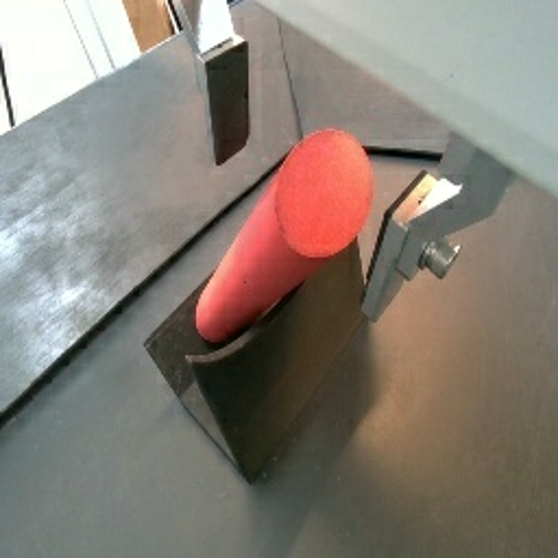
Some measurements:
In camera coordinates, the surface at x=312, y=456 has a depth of 18.9 cm.
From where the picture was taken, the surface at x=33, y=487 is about 24.2 cm away.
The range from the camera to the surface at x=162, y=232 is 38.4 cm.
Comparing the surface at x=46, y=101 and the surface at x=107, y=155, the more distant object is the surface at x=46, y=101.
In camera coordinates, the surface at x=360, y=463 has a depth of 17.8 cm.
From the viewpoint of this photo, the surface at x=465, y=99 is 6.3 cm away.
